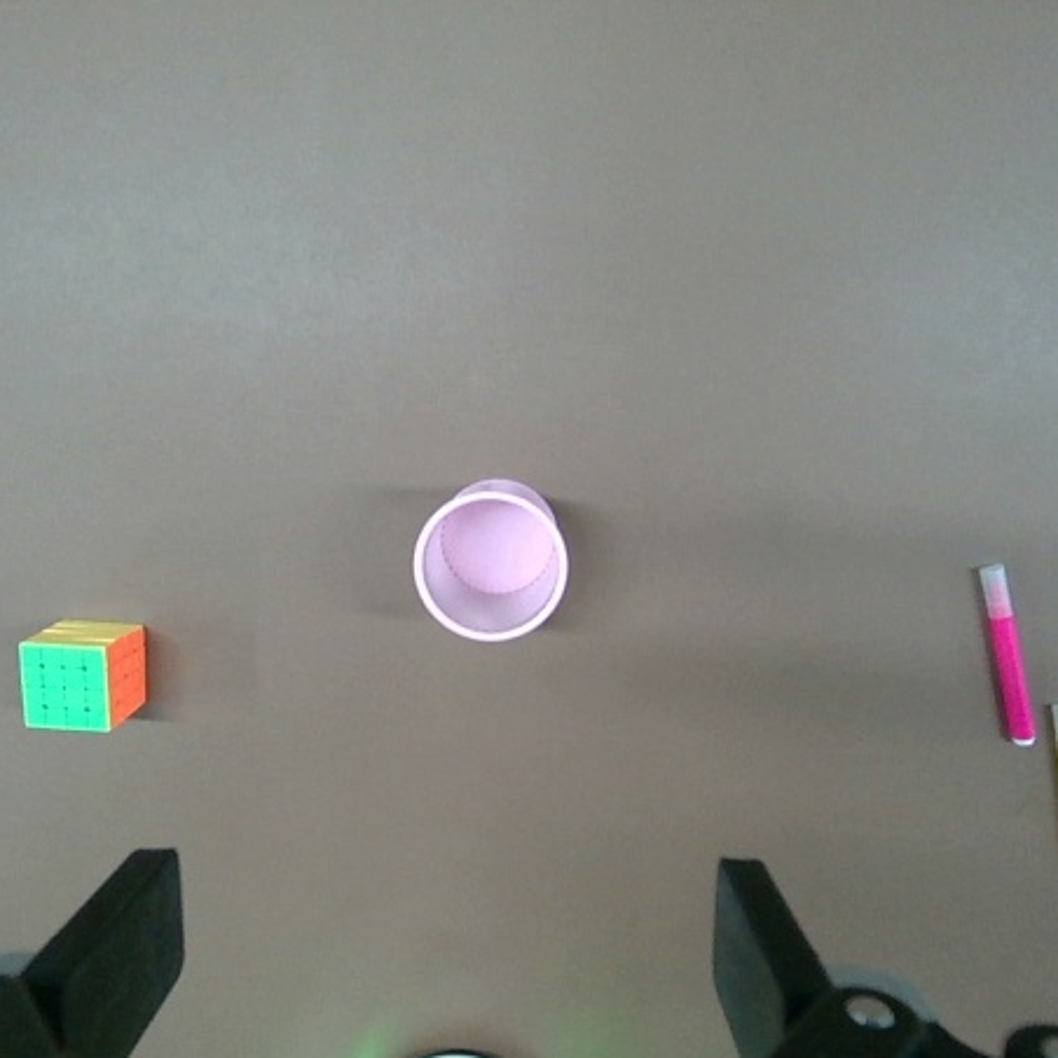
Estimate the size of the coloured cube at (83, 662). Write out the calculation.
Real size ≈ 7.8 cm
Edges: (83, 621), (83, 731)
Size in pixels = 731 - 621 = 110 px
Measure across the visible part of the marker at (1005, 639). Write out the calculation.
Real size ≈ 13.0 cm
Edges: (992, 565), (1024, 744)
Size in pixels = √((1024 - 992)² + (744 - 565)²) = 182 px
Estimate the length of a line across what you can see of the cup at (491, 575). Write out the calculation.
Real size ≈ 9.6 cm
Edges: (491, 481), (491, 640)
Size in pixels = 640 - 481 = 159 px
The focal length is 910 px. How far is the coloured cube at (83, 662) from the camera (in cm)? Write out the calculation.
Distance from the camera = focal length × real size / size in pixels = 910 × 7.8 / 110 = 64.5 cm
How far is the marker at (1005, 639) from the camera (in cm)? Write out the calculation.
Distance from the camera = focal length × real size / size in pixels = 910 × 13.0 / 182 = 65.0 cm
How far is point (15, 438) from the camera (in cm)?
63.0
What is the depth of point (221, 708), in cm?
66.4
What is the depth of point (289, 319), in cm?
60.6
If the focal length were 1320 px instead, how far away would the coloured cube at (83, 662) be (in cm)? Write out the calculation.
Distance from the camera = focal length × real size / size in pixels = 1320 × 7.8 / 110 = 93.6 cm
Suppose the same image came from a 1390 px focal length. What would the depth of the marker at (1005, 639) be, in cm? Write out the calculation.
Distance from the camera = focal length × real size / size in pixels = 1390 × 13.0 / 182 = 99.3 cm
